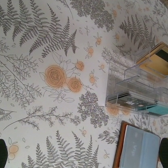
Along the line the hand is pointing, how far ahead of the fingertips does the teal card seen at (160,109) lie?
=> The teal card seen at (160,109): 23.8 cm.
Is the teal card seen at (160,109) to the gripper's left or to its right?
=> Right.
